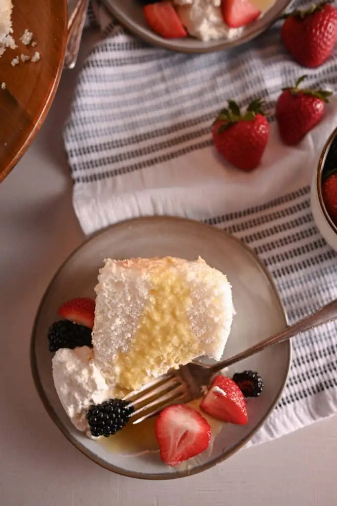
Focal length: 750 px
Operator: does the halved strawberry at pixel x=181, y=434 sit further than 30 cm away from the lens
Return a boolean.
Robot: true
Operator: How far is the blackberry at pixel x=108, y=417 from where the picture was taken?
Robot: 47.2 cm
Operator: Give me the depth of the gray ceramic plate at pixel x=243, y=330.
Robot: 51.4 cm
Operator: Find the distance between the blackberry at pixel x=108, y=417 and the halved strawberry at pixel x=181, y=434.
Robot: 4.8 cm
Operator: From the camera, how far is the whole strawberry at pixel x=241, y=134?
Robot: 52.5 cm
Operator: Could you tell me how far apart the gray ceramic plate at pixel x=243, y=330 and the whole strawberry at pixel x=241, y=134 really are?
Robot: 13.6 cm
